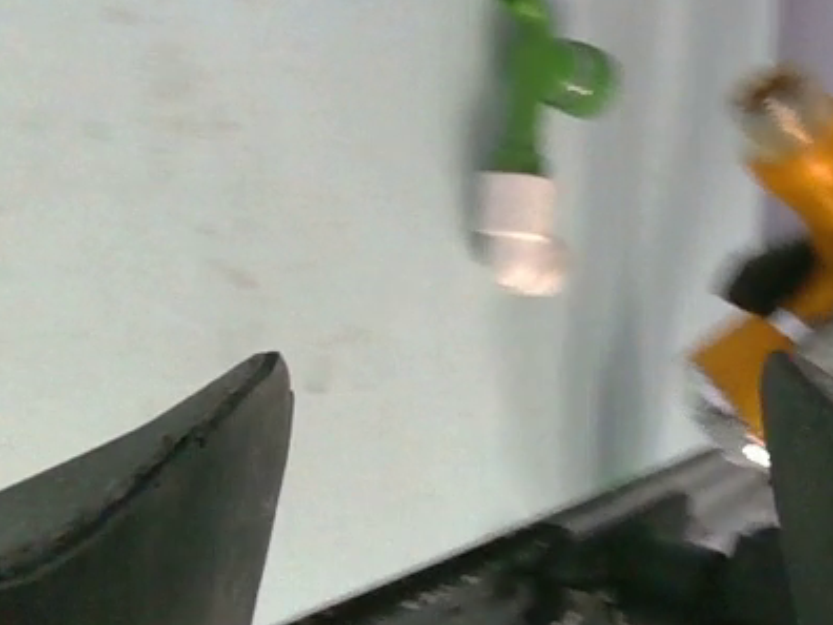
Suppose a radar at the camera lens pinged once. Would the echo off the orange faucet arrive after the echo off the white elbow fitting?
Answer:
no
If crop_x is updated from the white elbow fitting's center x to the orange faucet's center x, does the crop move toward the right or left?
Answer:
right
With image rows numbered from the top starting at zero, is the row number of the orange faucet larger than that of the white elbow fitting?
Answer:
no
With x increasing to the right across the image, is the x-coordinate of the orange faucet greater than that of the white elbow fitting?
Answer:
yes
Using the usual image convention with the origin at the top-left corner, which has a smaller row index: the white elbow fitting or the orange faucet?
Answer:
the orange faucet
